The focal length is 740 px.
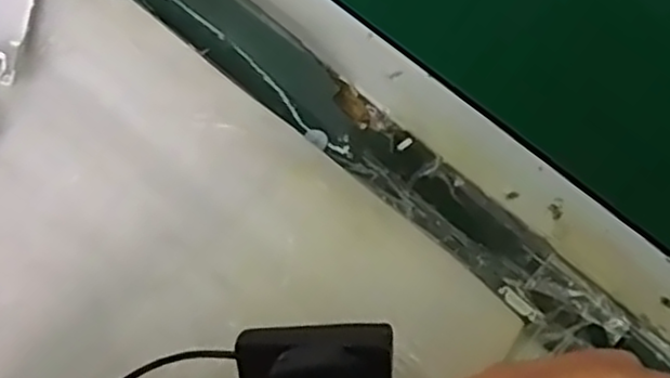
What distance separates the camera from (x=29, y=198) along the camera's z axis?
0.437 m

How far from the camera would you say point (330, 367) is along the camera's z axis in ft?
1.037

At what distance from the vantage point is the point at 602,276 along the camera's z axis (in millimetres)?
412

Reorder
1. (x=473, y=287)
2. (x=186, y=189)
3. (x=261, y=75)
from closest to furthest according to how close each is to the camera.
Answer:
(x=473, y=287) → (x=186, y=189) → (x=261, y=75)

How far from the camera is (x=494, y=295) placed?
39.3 centimetres

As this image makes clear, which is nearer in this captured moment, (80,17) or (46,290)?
(46,290)

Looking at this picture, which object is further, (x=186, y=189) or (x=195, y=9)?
(x=195, y=9)

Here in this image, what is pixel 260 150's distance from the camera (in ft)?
1.447

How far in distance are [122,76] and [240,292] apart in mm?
167

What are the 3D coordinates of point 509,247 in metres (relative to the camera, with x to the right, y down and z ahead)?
(0.099, 0.033, 0.423)

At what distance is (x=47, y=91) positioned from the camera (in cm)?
46.7

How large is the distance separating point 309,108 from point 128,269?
0.145m

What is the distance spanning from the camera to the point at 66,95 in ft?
1.516

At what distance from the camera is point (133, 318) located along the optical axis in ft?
1.329

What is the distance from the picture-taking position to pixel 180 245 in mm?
420

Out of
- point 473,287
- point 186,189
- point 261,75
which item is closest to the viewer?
point 473,287

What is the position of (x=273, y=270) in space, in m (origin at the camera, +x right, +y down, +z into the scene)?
(-0.034, 0.044, 0.406)

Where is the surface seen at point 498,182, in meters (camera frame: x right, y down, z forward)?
(0.097, -0.004, 0.442)

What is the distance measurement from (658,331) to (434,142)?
0.534ft

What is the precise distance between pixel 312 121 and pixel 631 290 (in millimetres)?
208

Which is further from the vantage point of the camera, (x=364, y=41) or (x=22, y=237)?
(x=364, y=41)

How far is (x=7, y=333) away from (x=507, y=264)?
0.280 m

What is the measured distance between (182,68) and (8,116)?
0.113 metres
